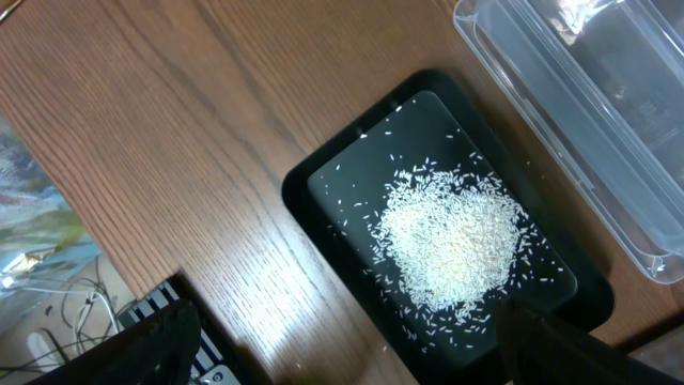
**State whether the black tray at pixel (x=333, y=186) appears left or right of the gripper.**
left

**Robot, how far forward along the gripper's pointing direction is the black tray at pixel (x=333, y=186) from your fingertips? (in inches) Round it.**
10 in

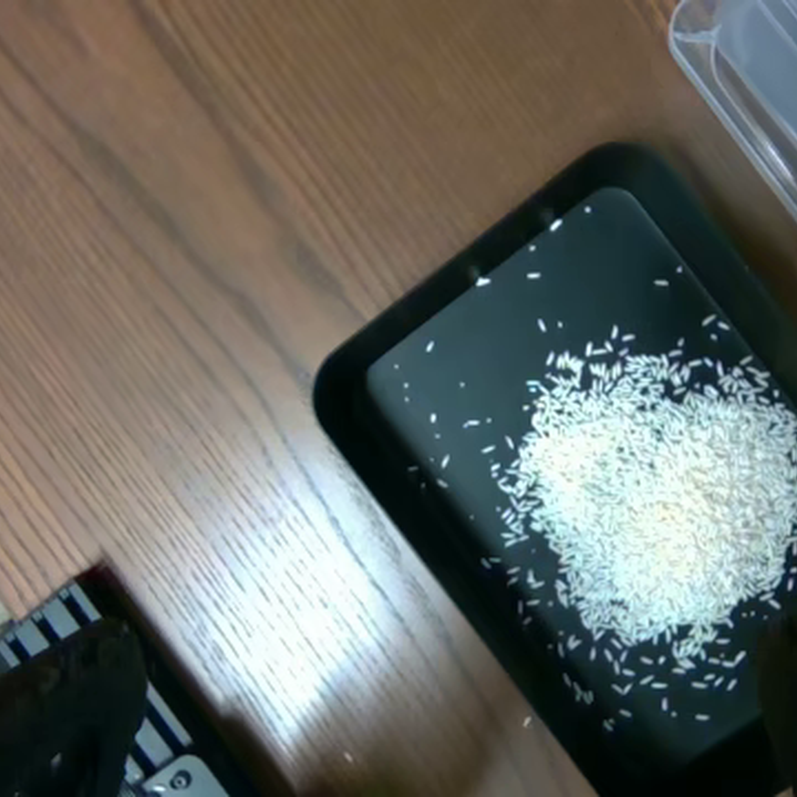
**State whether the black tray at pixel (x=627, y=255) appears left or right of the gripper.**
right

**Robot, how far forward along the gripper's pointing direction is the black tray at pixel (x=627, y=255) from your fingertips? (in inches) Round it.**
10 in

